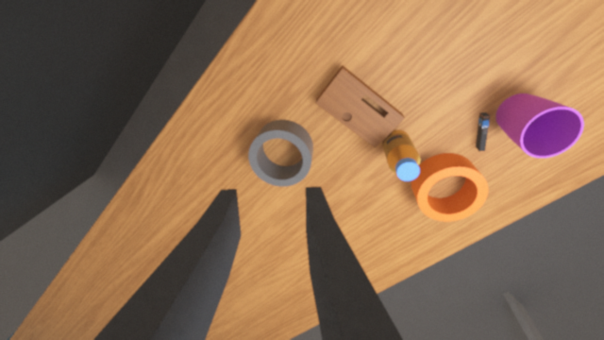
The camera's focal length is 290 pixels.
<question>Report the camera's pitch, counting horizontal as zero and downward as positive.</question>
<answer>~60°</answer>
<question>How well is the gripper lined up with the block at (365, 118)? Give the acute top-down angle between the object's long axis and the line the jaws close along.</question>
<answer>~36°</answer>
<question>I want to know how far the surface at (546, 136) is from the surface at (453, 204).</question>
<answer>~165 mm</answer>
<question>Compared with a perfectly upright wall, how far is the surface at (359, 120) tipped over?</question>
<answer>~90°</answer>
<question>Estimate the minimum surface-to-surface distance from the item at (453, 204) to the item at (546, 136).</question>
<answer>~62 mm</answer>
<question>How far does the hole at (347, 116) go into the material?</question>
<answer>~6 mm</answer>
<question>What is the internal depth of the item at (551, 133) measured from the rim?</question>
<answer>~76 mm</answer>
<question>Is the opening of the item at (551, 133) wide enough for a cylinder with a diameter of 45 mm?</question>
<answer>Yes</answer>
